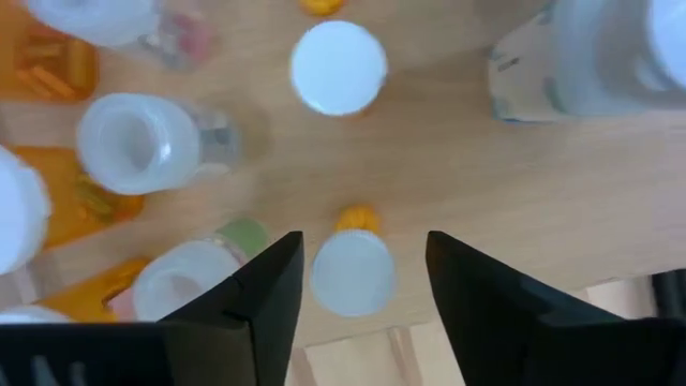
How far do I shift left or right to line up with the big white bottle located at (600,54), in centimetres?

5.5 centimetres to the right

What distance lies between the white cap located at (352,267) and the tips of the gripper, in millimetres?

14 millimetres

